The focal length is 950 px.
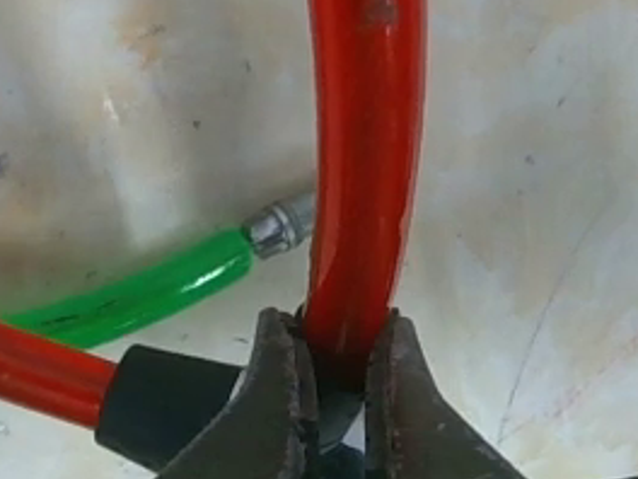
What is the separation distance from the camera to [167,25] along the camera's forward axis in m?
0.195

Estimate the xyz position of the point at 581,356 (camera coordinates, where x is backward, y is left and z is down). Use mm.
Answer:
(-269, -75, 34)

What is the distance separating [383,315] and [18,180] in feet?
0.302

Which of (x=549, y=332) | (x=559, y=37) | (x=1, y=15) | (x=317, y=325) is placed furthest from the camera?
(x=549, y=332)

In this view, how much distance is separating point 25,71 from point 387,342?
0.099m

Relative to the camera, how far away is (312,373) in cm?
12.2

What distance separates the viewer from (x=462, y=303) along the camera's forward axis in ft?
0.806

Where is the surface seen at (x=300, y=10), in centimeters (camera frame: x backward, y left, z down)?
(-20.6, 0.4, -5.0)

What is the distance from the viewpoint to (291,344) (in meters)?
0.129

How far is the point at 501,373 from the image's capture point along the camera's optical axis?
25.7cm

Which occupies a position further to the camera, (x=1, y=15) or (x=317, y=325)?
(x=1, y=15)

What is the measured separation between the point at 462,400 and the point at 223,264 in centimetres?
8.7

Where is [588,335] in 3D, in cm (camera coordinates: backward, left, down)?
(-26.8, -7.7, 2.7)

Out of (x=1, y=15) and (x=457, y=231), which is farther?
(x=457, y=231)

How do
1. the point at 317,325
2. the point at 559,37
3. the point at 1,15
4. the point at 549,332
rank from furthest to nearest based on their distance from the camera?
the point at 549,332 > the point at 559,37 > the point at 1,15 > the point at 317,325

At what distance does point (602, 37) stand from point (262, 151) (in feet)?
0.322

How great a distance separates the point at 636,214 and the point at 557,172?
0.108 feet

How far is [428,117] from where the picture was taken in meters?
0.227

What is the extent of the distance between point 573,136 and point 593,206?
2.2 cm

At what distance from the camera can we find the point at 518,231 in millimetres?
247

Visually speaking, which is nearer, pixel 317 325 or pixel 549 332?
pixel 317 325

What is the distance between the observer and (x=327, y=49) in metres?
0.107

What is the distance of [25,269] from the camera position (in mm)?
195
